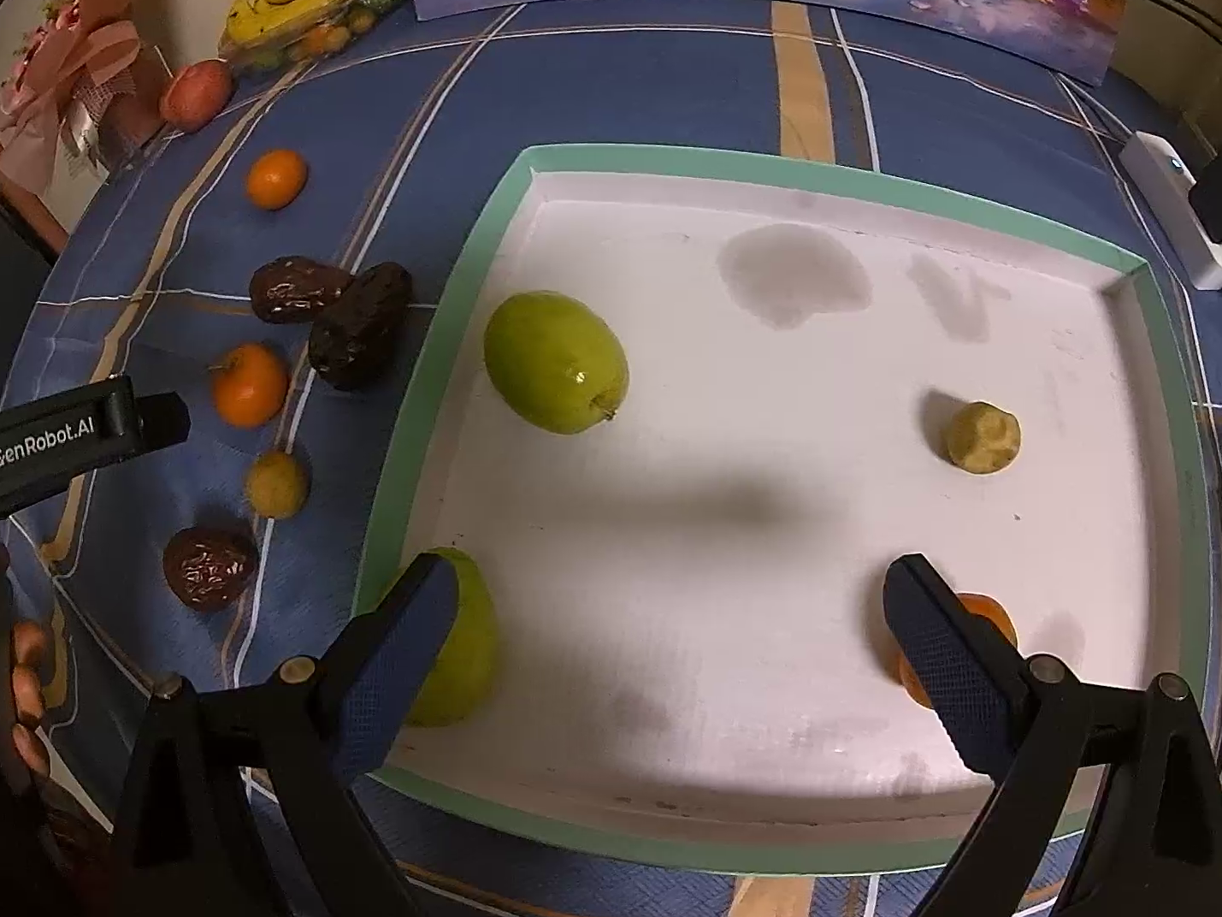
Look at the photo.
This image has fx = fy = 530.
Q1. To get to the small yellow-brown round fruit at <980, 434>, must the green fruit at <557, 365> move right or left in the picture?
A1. right

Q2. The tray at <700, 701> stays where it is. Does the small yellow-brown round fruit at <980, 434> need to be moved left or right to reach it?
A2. left

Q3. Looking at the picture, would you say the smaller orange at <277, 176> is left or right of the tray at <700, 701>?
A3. left

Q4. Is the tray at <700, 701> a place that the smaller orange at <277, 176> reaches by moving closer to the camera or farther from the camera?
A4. closer

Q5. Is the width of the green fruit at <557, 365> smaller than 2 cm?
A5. no

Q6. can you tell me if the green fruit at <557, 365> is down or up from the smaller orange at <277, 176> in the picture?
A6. down

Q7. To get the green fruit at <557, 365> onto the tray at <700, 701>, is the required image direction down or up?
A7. down

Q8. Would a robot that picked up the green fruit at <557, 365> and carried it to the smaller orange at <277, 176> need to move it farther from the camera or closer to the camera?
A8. farther

